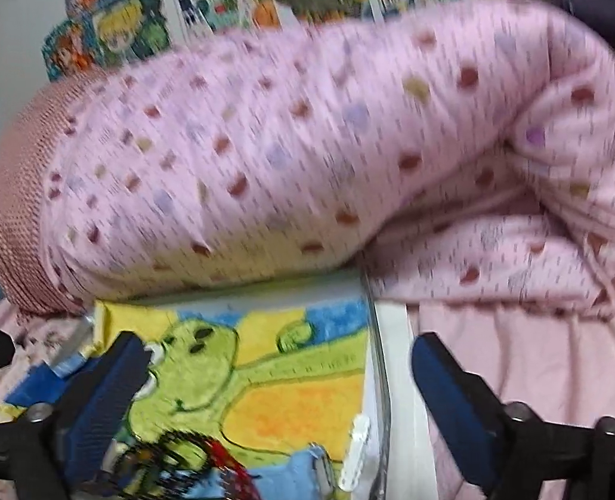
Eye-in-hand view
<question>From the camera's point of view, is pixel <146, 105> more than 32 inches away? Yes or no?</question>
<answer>no</answer>
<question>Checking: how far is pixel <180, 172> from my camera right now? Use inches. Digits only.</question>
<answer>12.4</answer>
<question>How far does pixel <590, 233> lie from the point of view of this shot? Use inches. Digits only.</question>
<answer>9.3</answer>
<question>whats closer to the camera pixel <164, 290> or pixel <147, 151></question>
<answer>pixel <147, 151></answer>
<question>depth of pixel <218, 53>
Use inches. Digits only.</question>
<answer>15.8</answer>
